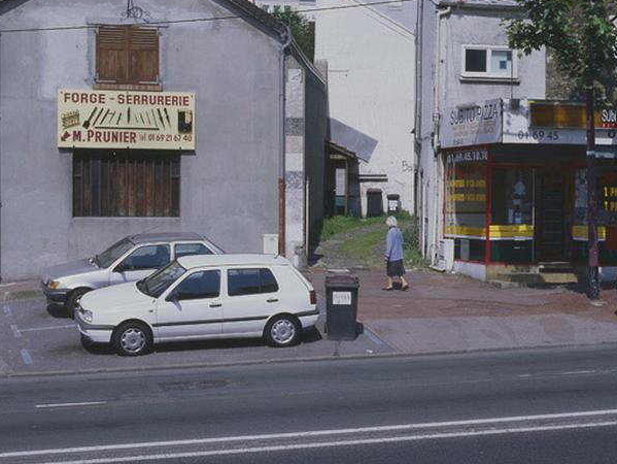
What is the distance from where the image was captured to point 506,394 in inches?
466

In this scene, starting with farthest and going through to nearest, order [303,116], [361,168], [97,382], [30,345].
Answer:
[361,168] > [303,116] > [30,345] > [97,382]

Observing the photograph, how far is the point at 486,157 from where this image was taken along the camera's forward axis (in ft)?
72.1

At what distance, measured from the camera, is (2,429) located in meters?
10.5

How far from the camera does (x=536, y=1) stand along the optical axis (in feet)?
57.7

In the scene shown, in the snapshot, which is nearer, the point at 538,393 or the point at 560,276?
the point at 538,393

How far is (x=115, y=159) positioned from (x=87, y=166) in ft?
2.20

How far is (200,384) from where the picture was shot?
13030 mm

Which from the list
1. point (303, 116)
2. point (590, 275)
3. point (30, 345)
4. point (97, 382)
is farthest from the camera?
point (303, 116)

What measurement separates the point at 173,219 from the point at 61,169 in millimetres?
2754

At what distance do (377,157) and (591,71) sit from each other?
812 inches

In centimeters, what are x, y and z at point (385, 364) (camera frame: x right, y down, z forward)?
(115, 196, 1452)

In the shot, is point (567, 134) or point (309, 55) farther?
point (309, 55)

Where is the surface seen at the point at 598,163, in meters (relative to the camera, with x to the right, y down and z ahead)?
(6.68, -1.58, 22.32)

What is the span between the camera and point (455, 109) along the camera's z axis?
22.9 meters

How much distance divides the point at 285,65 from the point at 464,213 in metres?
5.47

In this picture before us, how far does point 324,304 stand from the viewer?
62.5 ft

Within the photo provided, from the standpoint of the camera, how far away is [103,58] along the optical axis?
2217cm

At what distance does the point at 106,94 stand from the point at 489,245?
9.33 metres

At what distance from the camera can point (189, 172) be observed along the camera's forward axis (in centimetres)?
2271

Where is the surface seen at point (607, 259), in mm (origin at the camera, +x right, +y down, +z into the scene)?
(6845, 626, 22265)

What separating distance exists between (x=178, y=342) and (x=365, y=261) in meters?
9.75

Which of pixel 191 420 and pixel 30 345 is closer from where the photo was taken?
pixel 191 420
